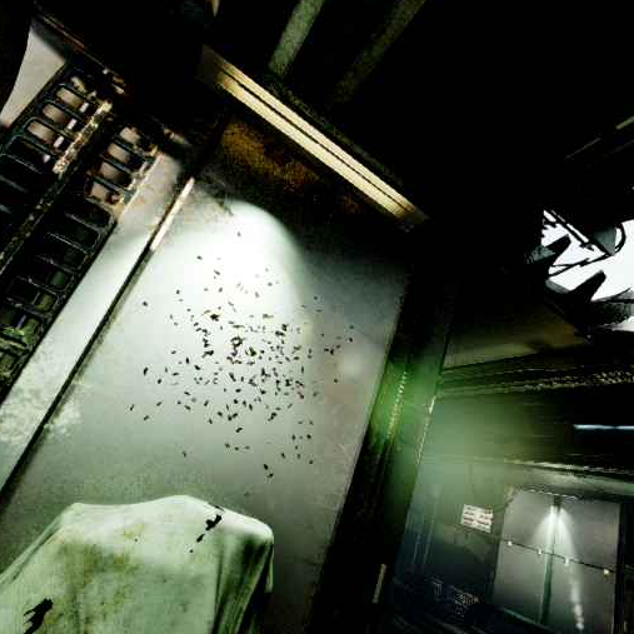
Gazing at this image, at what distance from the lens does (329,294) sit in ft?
8.53

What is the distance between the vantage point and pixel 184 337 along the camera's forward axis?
6.93 ft

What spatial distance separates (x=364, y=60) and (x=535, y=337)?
3.76 metres

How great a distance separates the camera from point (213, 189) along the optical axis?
239 cm

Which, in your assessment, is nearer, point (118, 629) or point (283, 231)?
point (118, 629)

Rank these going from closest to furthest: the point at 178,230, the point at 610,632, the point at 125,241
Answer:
the point at 125,241, the point at 178,230, the point at 610,632

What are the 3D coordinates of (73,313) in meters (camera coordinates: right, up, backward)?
(-1.13, 0.01, -1.88)

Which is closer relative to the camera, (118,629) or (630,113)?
(118,629)

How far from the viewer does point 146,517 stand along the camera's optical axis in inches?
52.7

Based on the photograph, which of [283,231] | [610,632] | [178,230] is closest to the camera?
[178,230]

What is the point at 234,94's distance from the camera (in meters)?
2.47

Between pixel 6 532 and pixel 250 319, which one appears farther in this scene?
pixel 250 319

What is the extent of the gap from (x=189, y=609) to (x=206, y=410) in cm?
96

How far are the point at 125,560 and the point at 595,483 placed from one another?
37.2 ft

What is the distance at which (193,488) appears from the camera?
6.41 ft

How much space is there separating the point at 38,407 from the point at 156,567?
936mm

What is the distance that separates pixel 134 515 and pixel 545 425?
9.25m

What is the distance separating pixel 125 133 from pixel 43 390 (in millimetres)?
1398

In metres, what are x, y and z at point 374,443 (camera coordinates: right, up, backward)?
(0.37, -0.81, -2.50)

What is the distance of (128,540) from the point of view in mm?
1249

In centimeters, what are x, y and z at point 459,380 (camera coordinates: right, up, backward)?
(239, -108, -659)

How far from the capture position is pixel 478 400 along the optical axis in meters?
8.48

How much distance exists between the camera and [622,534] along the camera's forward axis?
9749 mm
